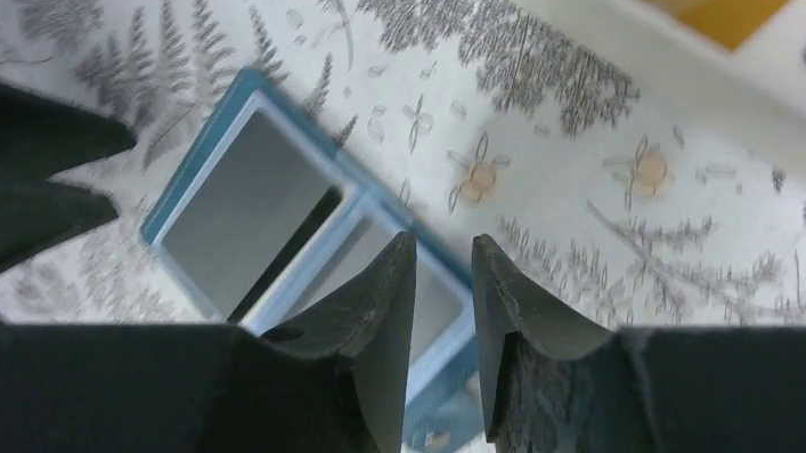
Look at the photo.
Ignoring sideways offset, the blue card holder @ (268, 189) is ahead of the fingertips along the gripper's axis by 5 cm.
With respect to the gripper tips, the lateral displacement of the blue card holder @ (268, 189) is 7 cm left.
